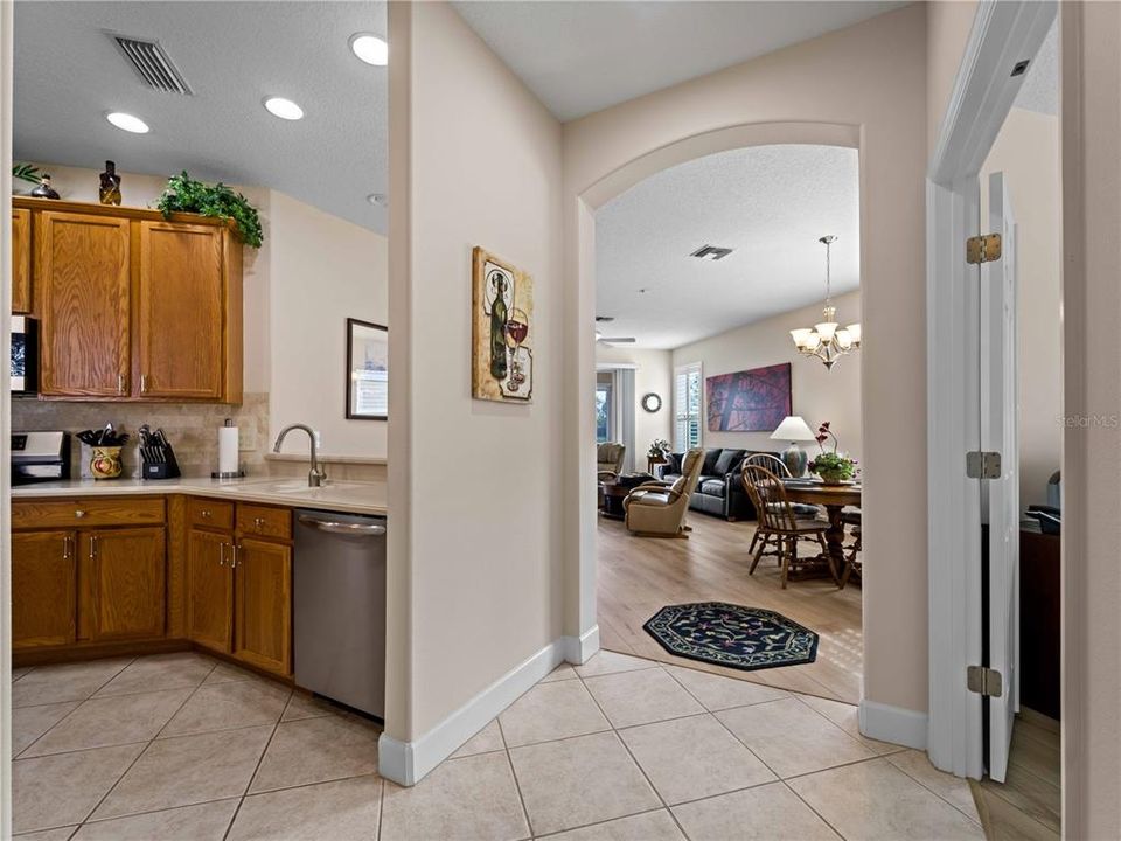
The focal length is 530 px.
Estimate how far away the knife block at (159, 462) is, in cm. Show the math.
Endpoints: (140, 469), (180, 469)
Physical span ≈ 23.7 cm
Span in the image = 180 - 140 = 40 px
Depth = focal length * physical span / span in the image = 530 * 23.7 / 40 = 314.0 cm
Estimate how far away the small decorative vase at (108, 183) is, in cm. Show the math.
Endpoints: (110, 160), (110, 205)
Physical span ≈ 26.6 cm
Span in the image = 205 - 160 = 45 px
Depth = focal length * physical span / span in the image = 530 * 26.6 / 45 = 313.3 cm
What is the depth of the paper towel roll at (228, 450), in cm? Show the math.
Endpoints: (229, 425), (228, 474)
Physical span ≈ 29.3 cm
Span in the image = sqrt((229 - 228)^2 + (474 - 425)^2) = 49 px
Depth = focal length * physical span / span in the image = 530 * 29.3 / 49 = 316.9 cm
